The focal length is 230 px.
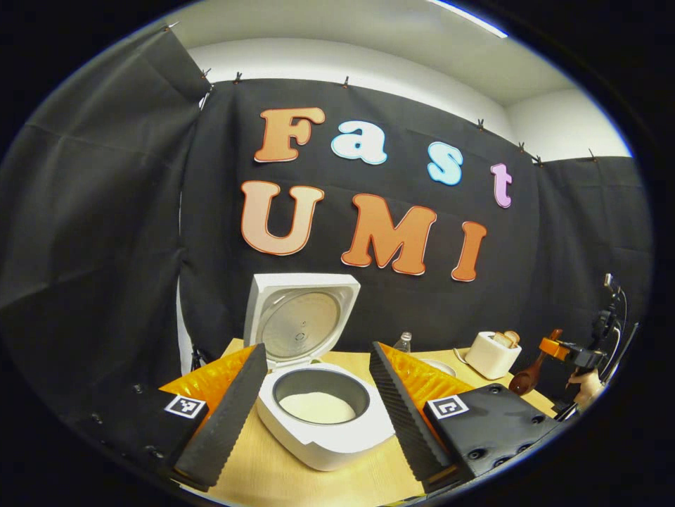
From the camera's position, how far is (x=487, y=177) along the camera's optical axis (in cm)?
88.2

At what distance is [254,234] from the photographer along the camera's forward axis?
2.695 feet

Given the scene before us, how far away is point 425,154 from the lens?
843 mm

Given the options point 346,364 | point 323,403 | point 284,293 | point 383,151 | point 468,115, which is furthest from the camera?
point 468,115

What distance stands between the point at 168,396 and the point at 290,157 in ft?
2.937

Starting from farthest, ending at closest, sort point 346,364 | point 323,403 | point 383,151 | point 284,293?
point 383,151, point 346,364, point 323,403, point 284,293

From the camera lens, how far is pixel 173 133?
0.569 meters

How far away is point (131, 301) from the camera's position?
483 millimetres

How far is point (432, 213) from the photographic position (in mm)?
863

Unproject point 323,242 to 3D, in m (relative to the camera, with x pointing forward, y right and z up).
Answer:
(0.839, -0.051, 0.046)

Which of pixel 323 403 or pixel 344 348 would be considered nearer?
pixel 323 403

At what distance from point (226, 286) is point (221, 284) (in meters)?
0.025

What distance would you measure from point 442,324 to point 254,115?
53.91 inches

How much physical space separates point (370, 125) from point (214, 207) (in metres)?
0.768

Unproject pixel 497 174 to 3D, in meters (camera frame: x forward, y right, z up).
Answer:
(0.884, 0.851, 0.465)

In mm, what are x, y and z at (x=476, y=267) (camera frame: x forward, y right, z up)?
(916, 660, -71)

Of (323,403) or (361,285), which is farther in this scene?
(361,285)

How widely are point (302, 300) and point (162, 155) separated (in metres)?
0.773

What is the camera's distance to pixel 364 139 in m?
0.814

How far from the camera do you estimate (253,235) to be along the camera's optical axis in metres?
0.822

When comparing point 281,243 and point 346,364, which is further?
point 281,243

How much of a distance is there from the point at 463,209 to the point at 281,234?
79.4 centimetres

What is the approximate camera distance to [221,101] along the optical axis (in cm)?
71.0
